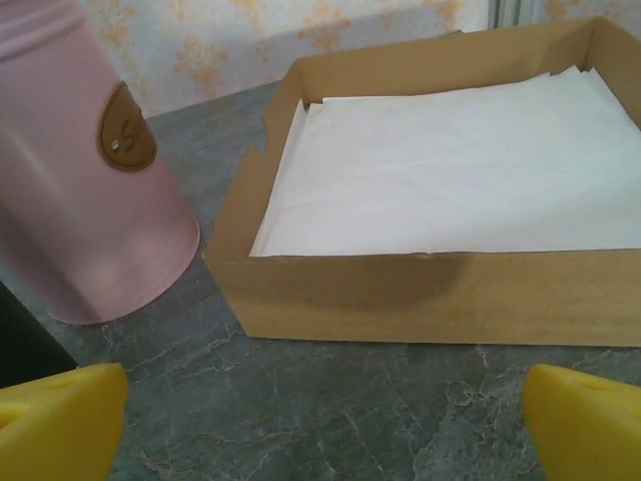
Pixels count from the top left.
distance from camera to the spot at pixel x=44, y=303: 219 mm
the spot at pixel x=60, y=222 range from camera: 181 mm
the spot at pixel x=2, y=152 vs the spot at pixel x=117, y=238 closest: The spot at pixel x=2, y=152
